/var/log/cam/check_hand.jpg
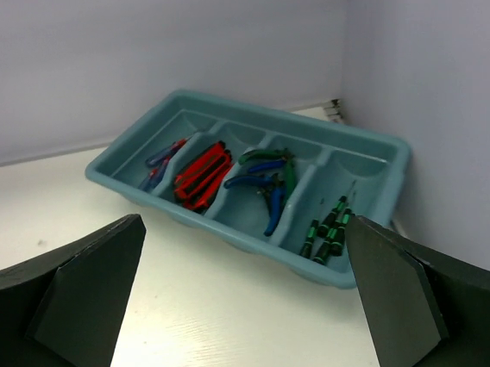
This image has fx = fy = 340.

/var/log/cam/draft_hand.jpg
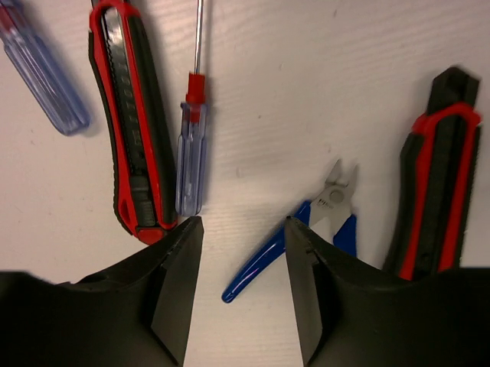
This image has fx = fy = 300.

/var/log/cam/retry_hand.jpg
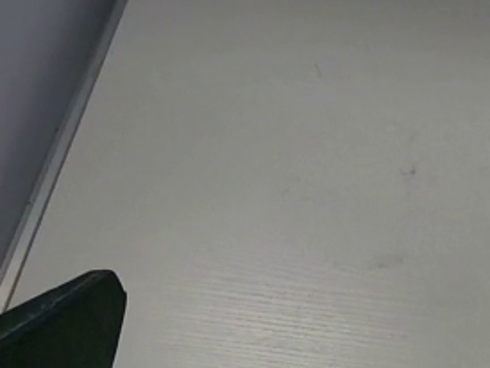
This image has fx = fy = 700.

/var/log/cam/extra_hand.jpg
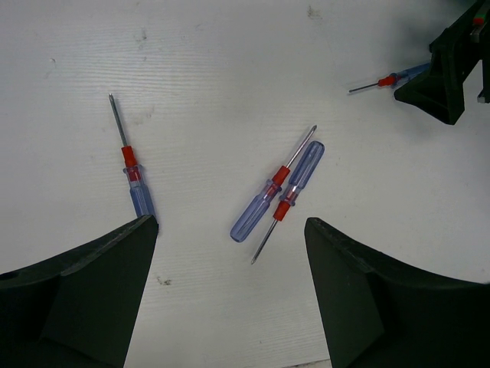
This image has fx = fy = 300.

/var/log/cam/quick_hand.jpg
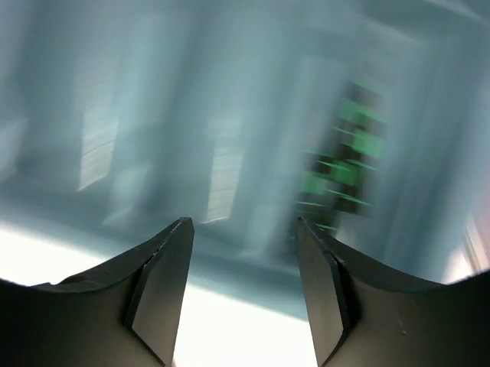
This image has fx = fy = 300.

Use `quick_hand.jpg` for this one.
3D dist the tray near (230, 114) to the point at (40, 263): 9.9 in.
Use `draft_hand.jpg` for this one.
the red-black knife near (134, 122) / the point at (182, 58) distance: 1.7 in.
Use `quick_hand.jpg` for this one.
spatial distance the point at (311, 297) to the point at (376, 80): 9.5 in.
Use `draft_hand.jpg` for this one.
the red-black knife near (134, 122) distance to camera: 6.6 in.
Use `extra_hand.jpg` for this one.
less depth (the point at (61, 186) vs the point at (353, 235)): The point at (61, 186).
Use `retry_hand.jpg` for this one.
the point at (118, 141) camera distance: 23.8 in.
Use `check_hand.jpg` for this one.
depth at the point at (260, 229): 22.7 in.
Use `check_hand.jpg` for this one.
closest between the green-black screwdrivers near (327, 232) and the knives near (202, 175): The green-black screwdrivers.
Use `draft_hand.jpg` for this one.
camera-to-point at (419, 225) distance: 6.1 in.
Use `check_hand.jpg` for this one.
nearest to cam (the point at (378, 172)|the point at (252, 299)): The point at (252, 299).
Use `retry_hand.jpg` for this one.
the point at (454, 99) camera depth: 23.9 in.
